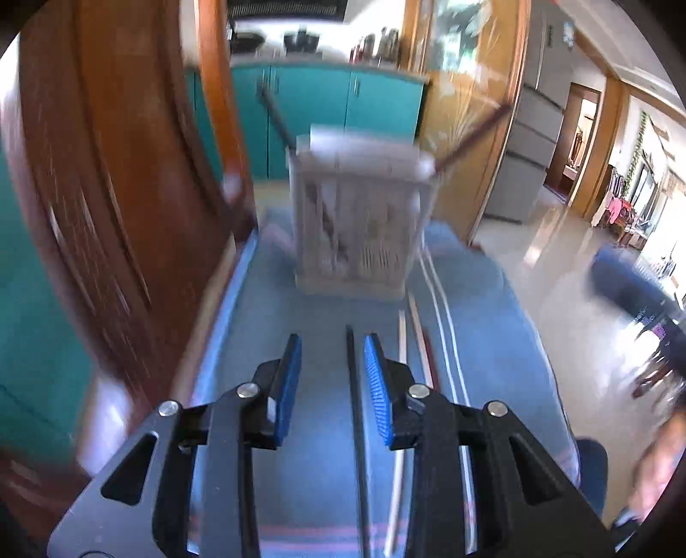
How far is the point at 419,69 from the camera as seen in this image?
1.210m

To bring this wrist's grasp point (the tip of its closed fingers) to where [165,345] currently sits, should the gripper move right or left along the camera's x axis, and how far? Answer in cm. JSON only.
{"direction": "left", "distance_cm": 10.6}

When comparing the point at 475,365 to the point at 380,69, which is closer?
the point at 475,365

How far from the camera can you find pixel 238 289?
0.896 ft

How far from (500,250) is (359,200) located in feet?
4.796

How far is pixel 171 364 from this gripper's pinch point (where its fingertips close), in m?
0.108

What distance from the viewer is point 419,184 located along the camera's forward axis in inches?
8.67

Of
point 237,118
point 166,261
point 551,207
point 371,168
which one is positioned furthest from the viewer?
point 551,207

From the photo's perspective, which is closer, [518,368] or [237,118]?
[518,368]

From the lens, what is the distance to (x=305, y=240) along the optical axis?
0.279m

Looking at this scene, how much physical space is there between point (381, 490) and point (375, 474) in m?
0.015

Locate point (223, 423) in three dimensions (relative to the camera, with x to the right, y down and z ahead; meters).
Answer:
(-0.030, 0.040, 0.060)

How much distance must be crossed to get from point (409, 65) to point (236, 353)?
6.497 ft

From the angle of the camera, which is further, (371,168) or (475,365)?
(475,365)

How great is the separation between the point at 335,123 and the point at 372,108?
0.222m

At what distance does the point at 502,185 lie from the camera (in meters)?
1.390

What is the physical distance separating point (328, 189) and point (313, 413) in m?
0.199

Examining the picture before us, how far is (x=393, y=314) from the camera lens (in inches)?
11.65

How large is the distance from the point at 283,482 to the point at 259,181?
1546mm

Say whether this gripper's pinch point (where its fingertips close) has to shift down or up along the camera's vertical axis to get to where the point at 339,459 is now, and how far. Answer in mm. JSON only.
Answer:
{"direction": "down", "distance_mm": 111}

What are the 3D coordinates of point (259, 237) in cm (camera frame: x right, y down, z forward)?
(-9.4, -5.1, 33.3)

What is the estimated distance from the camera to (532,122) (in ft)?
3.536

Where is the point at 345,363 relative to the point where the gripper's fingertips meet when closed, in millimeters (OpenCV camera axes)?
(14, 49, 115)

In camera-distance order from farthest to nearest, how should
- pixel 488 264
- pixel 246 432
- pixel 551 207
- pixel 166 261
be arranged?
pixel 551 207 → pixel 488 264 → pixel 166 261 → pixel 246 432

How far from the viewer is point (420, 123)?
1.306m

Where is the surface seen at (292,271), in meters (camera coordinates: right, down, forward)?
(-0.049, -0.007, 0.332)

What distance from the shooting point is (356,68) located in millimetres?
1061
